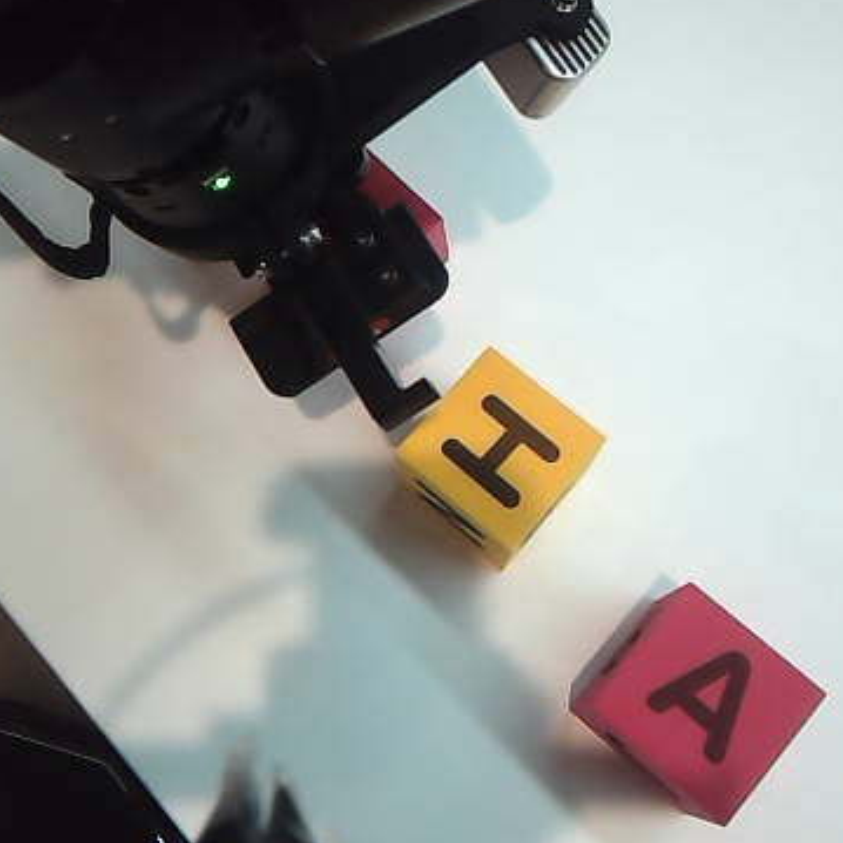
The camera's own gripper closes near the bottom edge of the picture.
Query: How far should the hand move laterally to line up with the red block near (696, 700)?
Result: My estimate is 10.6 centimetres right.
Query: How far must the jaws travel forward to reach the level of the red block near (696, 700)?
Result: The red block near (696, 700) is 16.7 centimetres ahead.
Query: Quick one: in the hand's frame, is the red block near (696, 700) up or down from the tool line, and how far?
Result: Move 16.6 centimetres down.
